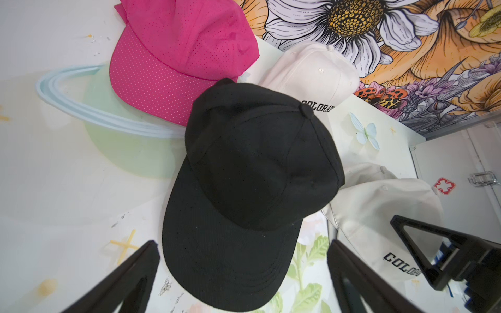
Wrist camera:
Is nudging the pink cap seen at x=186, y=43 to the left in the camera frame the way to close the gap between it and the gripper? Answer: No.
If both were identical tools, which would look smaller to this wrist camera, the pink cap seen at x=186, y=43 or the black cap seen at x=260, y=174? Answer: The pink cap.
